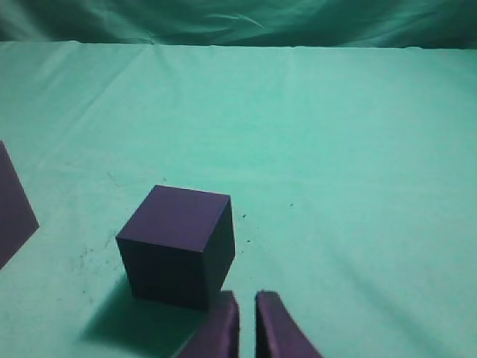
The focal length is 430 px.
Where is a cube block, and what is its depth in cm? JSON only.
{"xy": [178, 248], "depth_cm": 24.0}
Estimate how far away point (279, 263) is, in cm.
29.9
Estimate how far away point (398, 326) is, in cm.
25.6
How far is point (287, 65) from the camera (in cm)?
57.4
